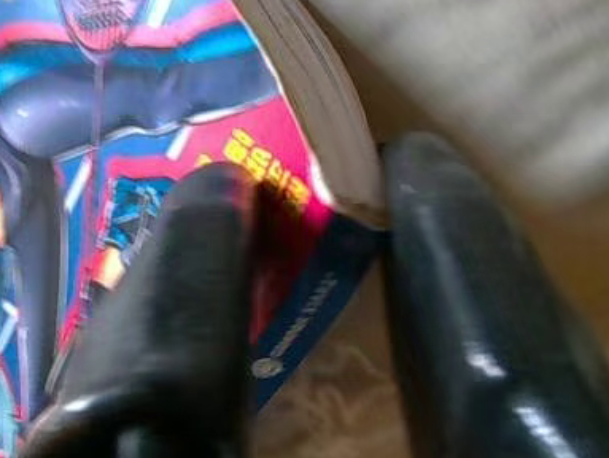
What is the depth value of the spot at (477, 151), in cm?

About 10.5 centimeters from the camera.

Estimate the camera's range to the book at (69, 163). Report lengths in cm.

That's 15.2 centimeters.

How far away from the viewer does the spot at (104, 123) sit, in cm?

It's 14.0 centimeters away.

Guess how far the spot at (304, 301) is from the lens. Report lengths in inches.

Looks like 3.9 inches.

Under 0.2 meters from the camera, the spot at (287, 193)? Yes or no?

yes

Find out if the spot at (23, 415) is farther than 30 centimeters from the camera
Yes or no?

no

